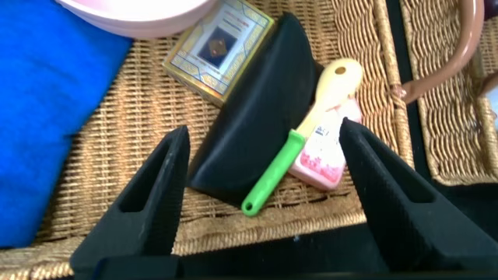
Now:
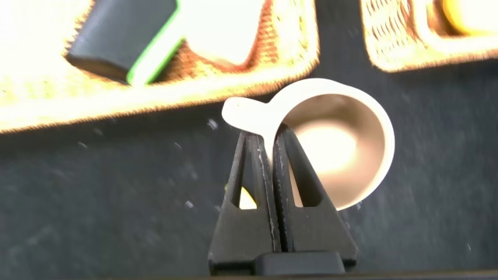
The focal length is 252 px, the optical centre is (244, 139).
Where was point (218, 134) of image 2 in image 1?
[301, 247]
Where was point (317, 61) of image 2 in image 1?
hidden
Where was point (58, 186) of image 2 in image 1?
out of view
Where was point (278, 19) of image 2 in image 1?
hidden
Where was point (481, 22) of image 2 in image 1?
out of view
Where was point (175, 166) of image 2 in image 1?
out of view
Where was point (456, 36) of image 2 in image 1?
out of view
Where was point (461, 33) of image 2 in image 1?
out of view
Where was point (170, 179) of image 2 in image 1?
out of view
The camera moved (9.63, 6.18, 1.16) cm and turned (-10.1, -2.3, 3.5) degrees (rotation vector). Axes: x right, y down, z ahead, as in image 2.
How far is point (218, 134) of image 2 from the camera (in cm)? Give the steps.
Match in image 1: (301, 247)
Lens distortion: small
Without the rotation = (301, 247) rotated by (10.1, 2.3, -3.5) degrees = (313, 195)
Shift in x = 313 - 218 = 95 px
Pixels from centre = 313 - 244 = 69 px
Depth = (focal length * move right - pixels from centre * move ahead) / shift = (252 * 9.63 - 69 * 1.16) / 95 = (2426.76 - 80.04) / 95 = 2346.72 / 95 = 24.7 cm
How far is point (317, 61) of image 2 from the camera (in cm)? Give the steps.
Match in image 1: hidden, so can't triangulate
Depth by eye ~ 26.4 cm
